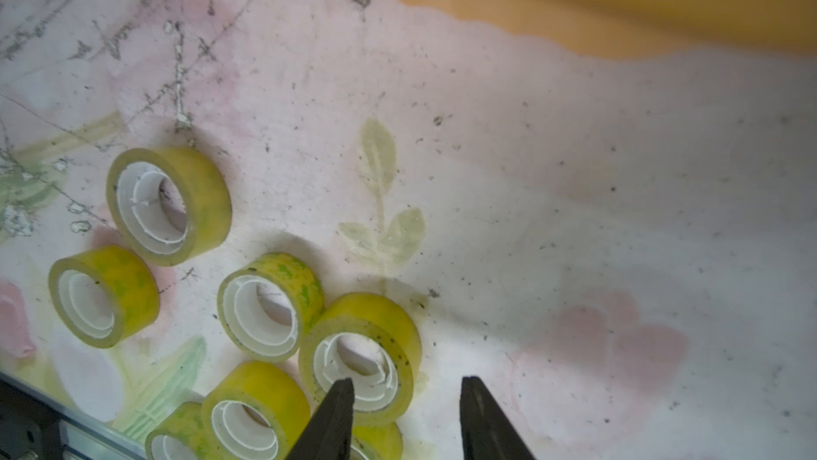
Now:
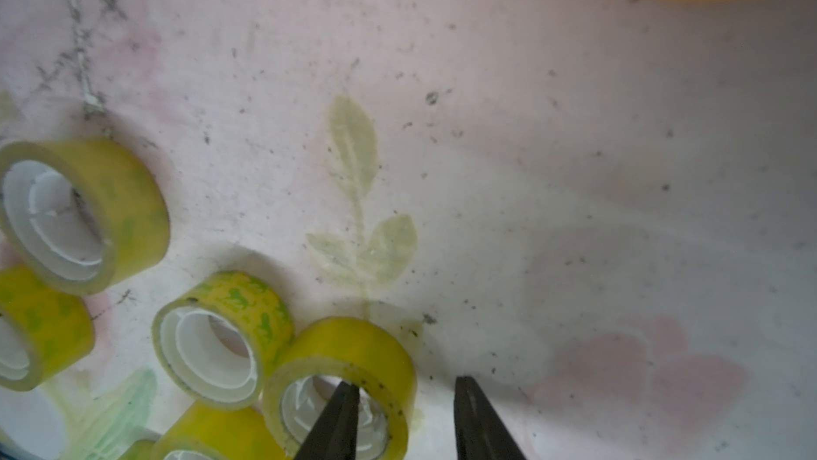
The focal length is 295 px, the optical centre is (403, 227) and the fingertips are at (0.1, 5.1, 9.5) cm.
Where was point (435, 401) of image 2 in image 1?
[438, 365]
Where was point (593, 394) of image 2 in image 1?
[566, 358]
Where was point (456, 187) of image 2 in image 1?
[456, 188]
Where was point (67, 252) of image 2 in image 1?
[154, 233]
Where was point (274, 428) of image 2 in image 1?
[306, 381]
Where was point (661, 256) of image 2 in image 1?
[614, 243]
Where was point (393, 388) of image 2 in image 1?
[402, 342]
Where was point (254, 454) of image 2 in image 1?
[287, 406]
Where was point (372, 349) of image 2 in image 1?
[387, 314]
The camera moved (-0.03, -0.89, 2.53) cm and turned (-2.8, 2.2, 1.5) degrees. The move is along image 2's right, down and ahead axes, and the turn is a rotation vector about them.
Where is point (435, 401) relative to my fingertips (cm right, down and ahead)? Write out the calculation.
Same point in image 1: (438, 365)
Lens distortion: small
Corrected for the turn = (438, 365) rotated by (2.8, -2.2, -1.5) degrees = (429, 347)
Disparity in y = 347 − 401 = -54 px
Pixels from centre = 347 − 227 = 120 px
Depth = (focal length × move down − pixels from centre × move ahead) / disparity = (295 × (-0.89) − 120 × 2.53) / (-54) = (-262.55 − 303.6) / (-54) = -566.15 / (-54) = 10.5 cm
Right of the camera ≈ 1.1 cm
Down from the camera ≈ 5.8 cm
From the fingertips = (right, down, depth) − fingertips = (1.1, 5.8, 10.5) − (0.1, 5.1, 9.5) = (1.0, 0.7, 1.0) cm
Between the fingers? maybe
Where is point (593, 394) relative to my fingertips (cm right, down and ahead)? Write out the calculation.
Same point in image 1: (566, 358)
Lens distortion: small
Corrected for the turn = (566, 358) rotated by (2.8, -2.2, -1.5) degrees = (552, 335)
Disparity in y = 335 − 394 = -59 px
Pixels from centre = 335 − 227 = 108 px
Depth = (focal length × move down − pixels from centre × move ahead) / disparity = (295 × (-0.89) − 108 × 2.53) / (-59) = (-262.55 − 273.24) / (-59) = -535.79 / (-59) = 9.1 cm
Right of the camera ≈ 5.9 cm
Down from the camera ≈ 4.8 cm
From the fingertips = (right, down, depth) − fingertips = (5.9, 4.8, 9.1) − (0.1, 5.1, 9.5) = (5.8, -0.3, -0.4) cm
Between the fingers? no
